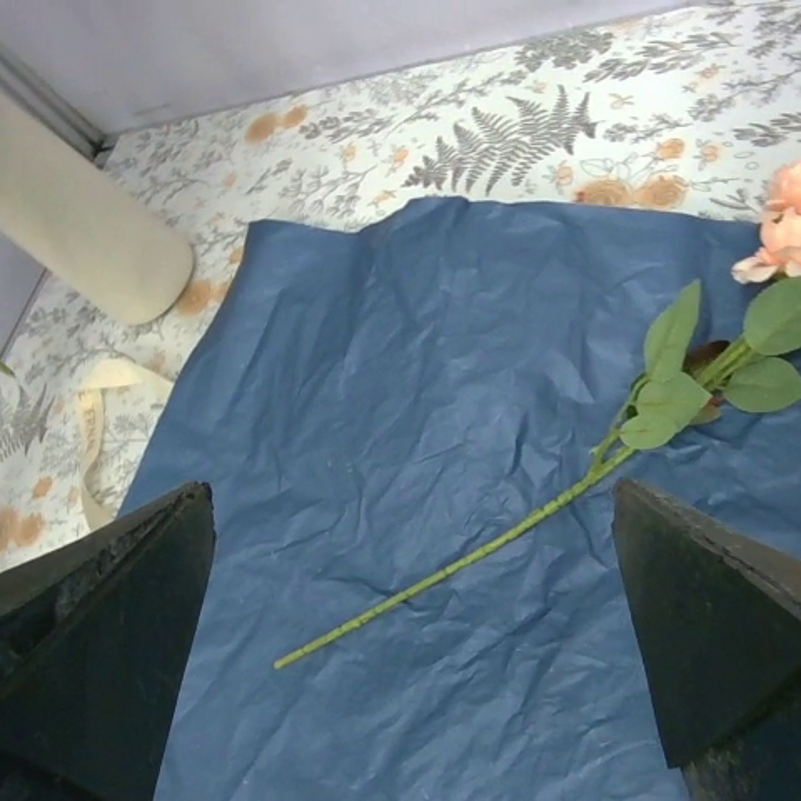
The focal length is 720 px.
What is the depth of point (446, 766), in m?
0.370
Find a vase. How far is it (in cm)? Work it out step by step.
Location: (97, 237)
Endpoints: (26, 251), (95, 165)
Span in the image = √((95 - 26)² + (251 - 165)²) = 110 px
Real span ≈ 8.7 cm
Distance from the camera = focal length × real span / span in the image = 720 × 8.7 / 110 = 56.9 cm
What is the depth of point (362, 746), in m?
0.394
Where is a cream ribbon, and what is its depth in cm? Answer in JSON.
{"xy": [115, 374], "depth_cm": 62.4}
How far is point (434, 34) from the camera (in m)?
0.633
